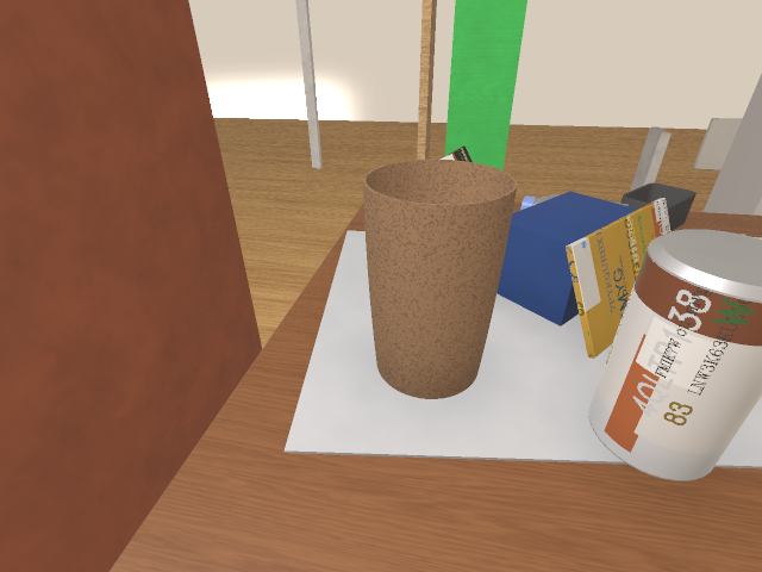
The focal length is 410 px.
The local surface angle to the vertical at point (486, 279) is 2°.
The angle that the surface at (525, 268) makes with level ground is 90°.
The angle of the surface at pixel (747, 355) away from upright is 0°.
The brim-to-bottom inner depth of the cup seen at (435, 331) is 13.6 centimetres.
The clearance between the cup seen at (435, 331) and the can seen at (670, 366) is 6.7 centimetres.
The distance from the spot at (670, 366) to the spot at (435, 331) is 11.5 centimetres.
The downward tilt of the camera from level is 31°.
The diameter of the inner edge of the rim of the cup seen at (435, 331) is 8.3 centimetres.
